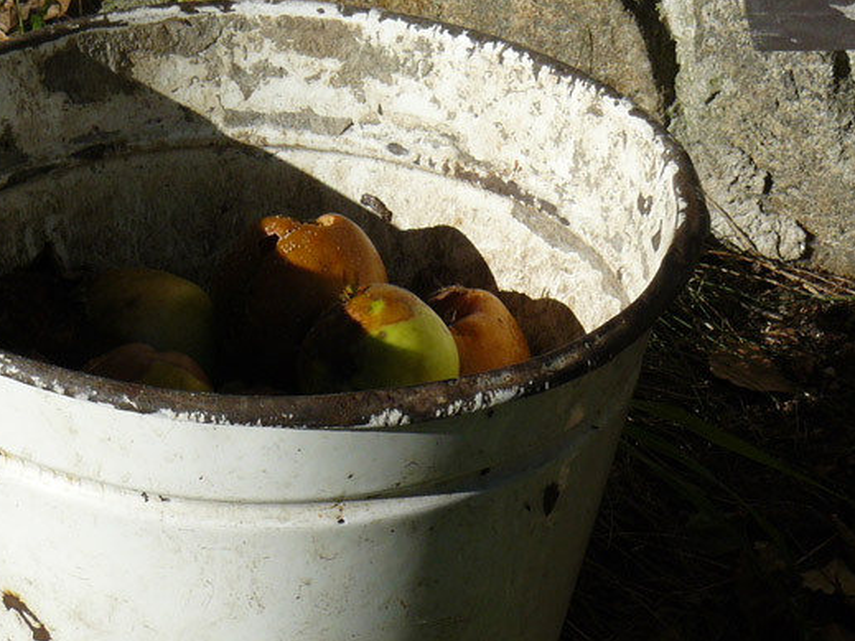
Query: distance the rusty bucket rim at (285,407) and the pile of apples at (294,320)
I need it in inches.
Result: I'd say 7.4in.
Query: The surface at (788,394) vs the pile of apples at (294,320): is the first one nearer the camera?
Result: No.
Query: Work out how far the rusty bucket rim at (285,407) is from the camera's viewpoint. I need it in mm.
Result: Estimated at 607mm.
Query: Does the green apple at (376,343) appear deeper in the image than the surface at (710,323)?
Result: No.
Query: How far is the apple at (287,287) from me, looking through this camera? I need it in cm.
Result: Close to 78.5cm.
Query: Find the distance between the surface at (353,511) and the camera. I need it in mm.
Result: It's roughly 645mm from the lens.
